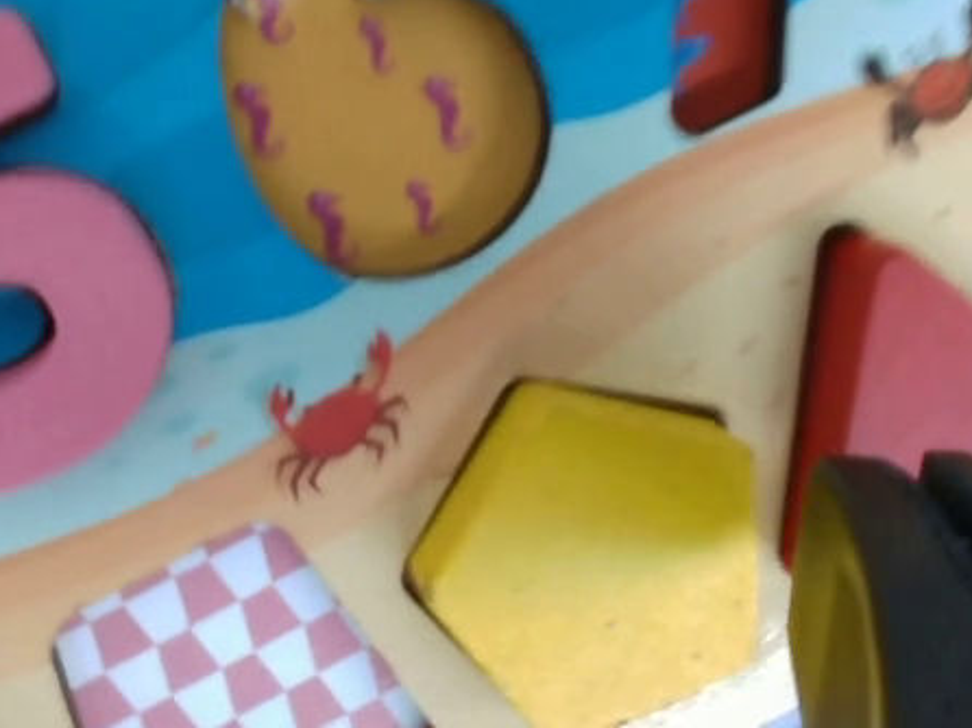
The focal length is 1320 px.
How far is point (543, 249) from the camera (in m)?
0.14
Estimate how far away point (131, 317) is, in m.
0.12
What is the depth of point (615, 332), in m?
0.14
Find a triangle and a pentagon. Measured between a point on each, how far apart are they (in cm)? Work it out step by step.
Triangle: at (925, 369), depth: about 14.1 cm
Pentagon: at (587, 565), depth: about 13.7 cm
Offset across the image: about 4.1 cm
Depth offset = 14.1 - 13.7 = 0.4 cm
Straight-line distance = sqrt(offset across the image^2 + depth offset^2) = sqrt(4.1^2 + 0.4^2) = 4.1 cm
